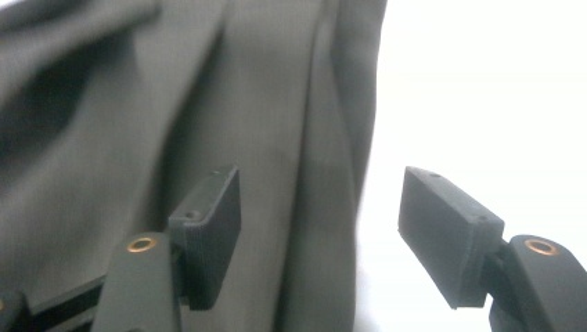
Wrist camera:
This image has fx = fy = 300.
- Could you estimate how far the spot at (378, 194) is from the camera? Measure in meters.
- 0.19 meters.
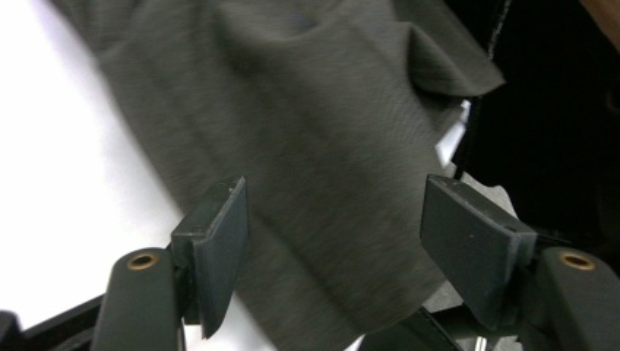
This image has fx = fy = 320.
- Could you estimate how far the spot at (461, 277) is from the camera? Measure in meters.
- 0.08 meters.
